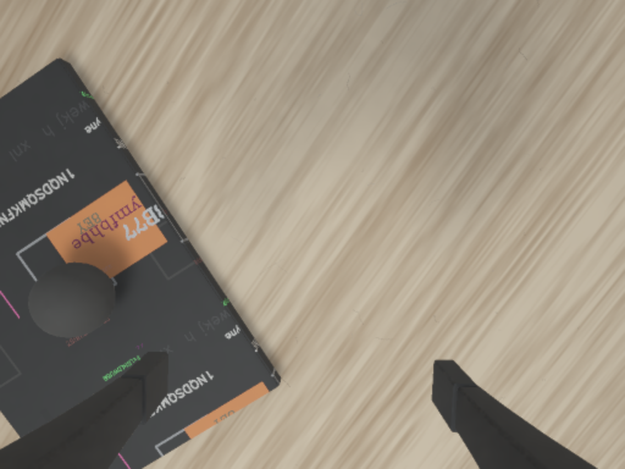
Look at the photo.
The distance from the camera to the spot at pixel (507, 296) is 235 mm.
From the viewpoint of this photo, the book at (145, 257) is 225 mm away.
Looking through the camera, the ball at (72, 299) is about 190 mm away.
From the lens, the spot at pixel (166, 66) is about 223 mm away.
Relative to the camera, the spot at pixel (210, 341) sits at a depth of 230 mm.
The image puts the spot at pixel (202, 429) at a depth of 236 mm.
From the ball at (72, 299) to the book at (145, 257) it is 45 mm.
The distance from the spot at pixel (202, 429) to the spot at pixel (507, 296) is 204 mm.
